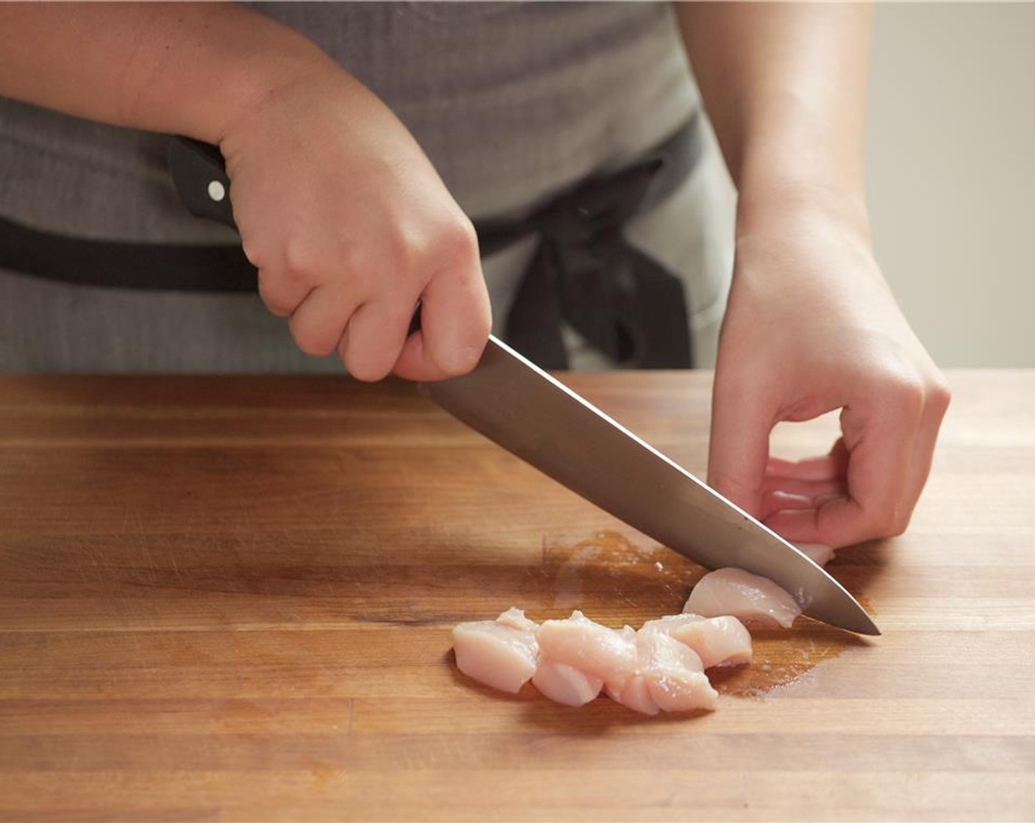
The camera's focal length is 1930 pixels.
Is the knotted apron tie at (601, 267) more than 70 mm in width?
yes
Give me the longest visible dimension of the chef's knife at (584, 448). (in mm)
315 mm
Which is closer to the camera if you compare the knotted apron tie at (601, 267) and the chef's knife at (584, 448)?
the chef's knife
